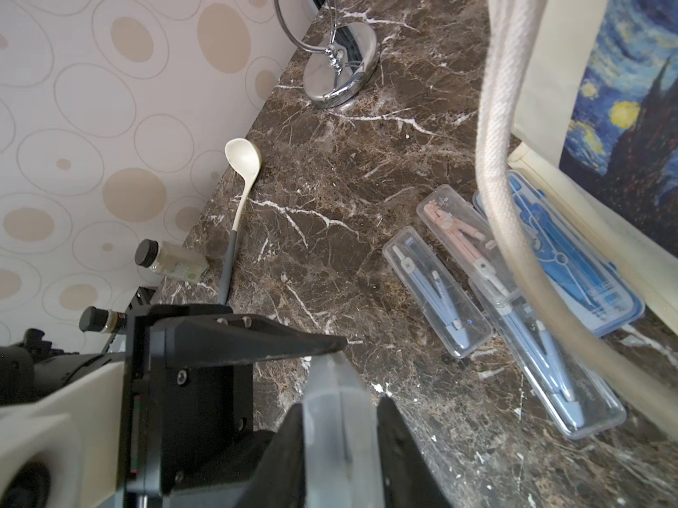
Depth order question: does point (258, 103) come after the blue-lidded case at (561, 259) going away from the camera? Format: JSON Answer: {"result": true}
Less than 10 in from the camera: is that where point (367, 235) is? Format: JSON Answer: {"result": false}
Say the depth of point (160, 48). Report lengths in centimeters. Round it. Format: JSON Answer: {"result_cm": 49}
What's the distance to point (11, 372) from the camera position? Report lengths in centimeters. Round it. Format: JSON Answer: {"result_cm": 14}
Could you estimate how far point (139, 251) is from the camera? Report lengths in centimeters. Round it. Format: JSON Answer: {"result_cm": 46}
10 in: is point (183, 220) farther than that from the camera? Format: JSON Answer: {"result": true}
